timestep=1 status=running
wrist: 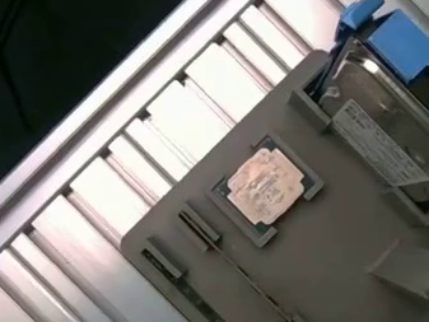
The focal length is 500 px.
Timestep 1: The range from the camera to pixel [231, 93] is 0.378 m.
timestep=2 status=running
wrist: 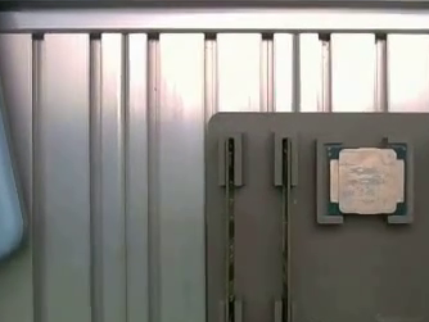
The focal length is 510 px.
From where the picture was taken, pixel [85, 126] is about 0.364 m away.
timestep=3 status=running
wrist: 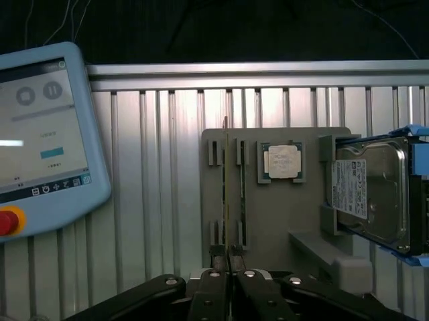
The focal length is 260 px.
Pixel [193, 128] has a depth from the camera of 0.366 m.
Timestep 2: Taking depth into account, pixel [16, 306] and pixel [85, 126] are 0.133 m apart.
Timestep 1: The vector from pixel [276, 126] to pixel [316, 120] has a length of 0.036 m.
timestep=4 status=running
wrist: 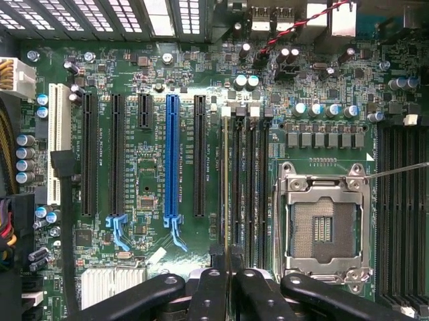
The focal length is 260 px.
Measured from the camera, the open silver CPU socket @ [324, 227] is 0.202 m away.
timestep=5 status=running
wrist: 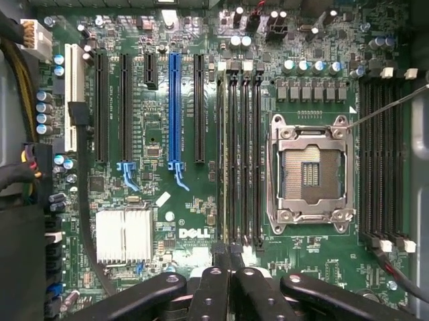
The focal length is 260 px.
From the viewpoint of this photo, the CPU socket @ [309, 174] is 0.226 m away.
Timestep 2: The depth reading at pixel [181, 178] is 0.357 m.
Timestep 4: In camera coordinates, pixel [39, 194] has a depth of 0.194 m.
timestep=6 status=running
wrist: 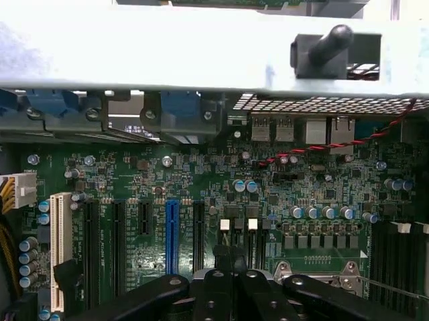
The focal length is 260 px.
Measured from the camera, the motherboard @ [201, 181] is 0.205 m away.
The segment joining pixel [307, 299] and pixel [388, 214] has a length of 0.159 m.
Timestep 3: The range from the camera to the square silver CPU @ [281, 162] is 0.347 m.
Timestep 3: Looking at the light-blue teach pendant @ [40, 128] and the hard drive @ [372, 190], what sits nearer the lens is the hard drive.
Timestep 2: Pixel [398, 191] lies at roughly 0.322 m from the camera.
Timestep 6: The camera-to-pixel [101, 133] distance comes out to 0.102 m.
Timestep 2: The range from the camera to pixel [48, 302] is 0.363 m.
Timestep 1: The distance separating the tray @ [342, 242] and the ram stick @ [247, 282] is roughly 0.075 m.
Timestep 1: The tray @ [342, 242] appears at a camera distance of 0.352 m.
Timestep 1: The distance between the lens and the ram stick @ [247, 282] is 0.354 m.
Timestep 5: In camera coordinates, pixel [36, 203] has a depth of 0.199 m.
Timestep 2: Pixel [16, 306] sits 0.365 m from the camera.
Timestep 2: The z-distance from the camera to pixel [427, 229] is 0.332 m.
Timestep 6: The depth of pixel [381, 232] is 0.208 m.
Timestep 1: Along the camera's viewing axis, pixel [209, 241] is 0.331 m out.
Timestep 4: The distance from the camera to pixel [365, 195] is 0.204 m.
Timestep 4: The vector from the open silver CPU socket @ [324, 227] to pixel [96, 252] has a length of 0.175 m.
